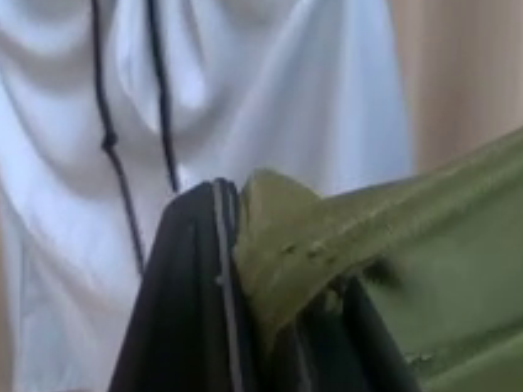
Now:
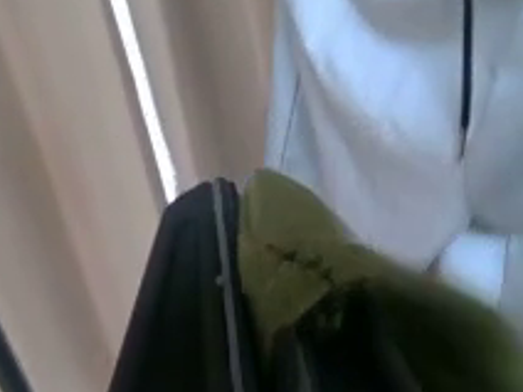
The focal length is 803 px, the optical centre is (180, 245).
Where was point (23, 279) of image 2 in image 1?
out of view
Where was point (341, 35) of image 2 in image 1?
[41, 194]
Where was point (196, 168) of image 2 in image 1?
out of view
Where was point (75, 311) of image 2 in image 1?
out of view
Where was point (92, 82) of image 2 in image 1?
out of view
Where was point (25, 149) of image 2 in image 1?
out of view
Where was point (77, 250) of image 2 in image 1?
out of view
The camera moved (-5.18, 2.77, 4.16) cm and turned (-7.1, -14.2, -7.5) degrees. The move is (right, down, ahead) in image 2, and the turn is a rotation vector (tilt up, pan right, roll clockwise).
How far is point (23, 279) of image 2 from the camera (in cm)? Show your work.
Same point in image 1: out of view, so can't triangulate
Depth by eye ≈ 78.4 cm
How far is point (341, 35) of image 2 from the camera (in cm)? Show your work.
Same point in image 1: (41, 194)
Lens distortion: small
Without the rotation = (41, 194) rotated by (7.1, 14.2, 7.5) degrees = (255, 89)
Shift in x = 255 - 341 = -86 px
Pixels from centre = 255 - 180 = 75 px
Depth = (focal length * move right - pixels from centre * move ahead) / shift = (803 * (-5.18) - 75 * 4.16) / (-86) = (-4159.54 - 312) / (-86) = -4471.54 / (-86) = 52.0 cm
